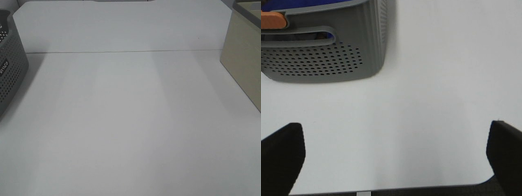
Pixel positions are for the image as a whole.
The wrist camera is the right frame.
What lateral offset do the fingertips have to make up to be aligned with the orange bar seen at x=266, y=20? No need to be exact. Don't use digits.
fifteen centimetres left
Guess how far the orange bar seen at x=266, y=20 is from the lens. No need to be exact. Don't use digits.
twenty-eight centimetres
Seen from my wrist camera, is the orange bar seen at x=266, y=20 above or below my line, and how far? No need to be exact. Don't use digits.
four centimetres up
